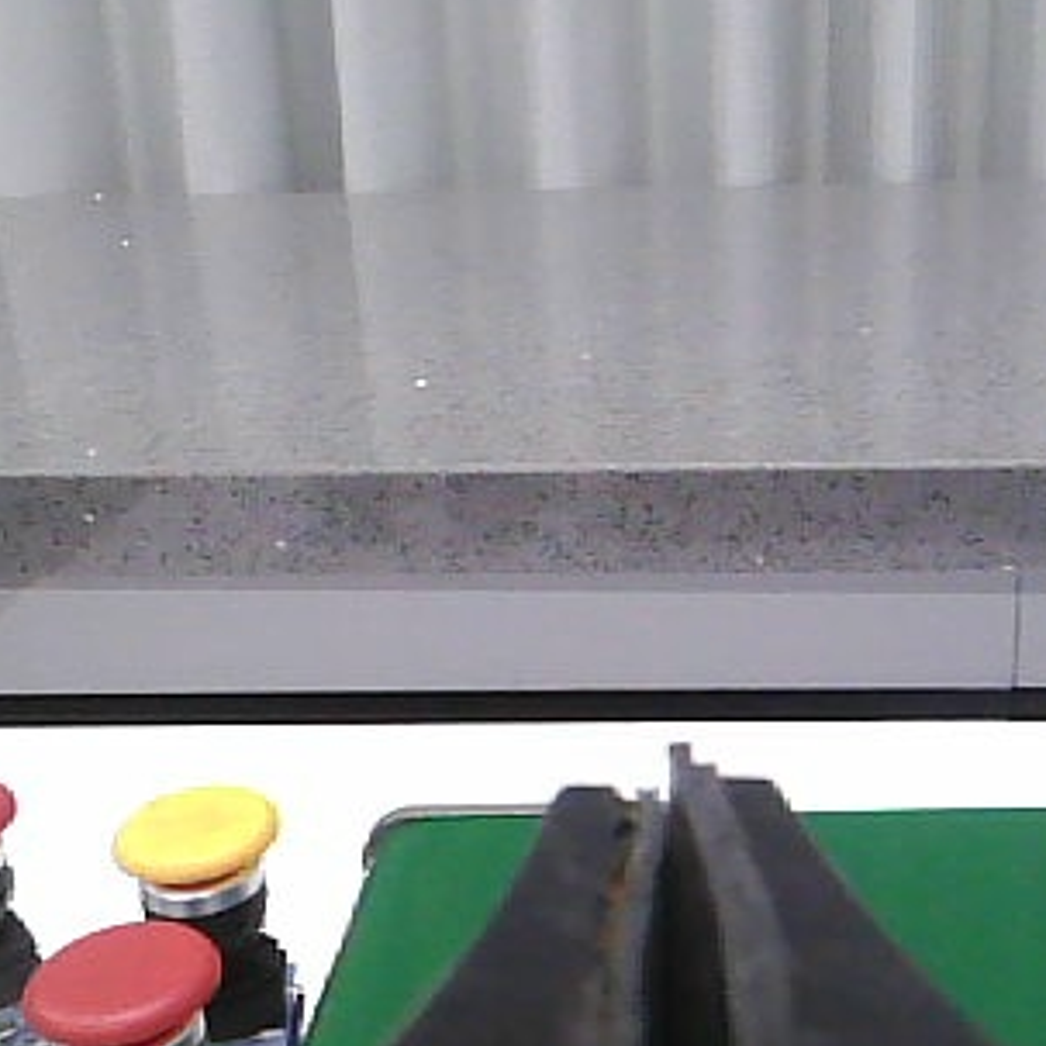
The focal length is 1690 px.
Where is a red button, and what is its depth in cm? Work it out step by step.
Pixel: (126, 985)
Edge pixels: (25, 989), (215, 989)
Size in pixels = 215 - 25 = 190 px
True size: about 3.7 cm
Distance from the camera = focal length * true size / size in pixels = 1690 * 3.7 / 190 = 32.9 cm
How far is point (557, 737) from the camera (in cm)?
59.4
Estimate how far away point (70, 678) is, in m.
0.619
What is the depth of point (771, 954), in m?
0.093
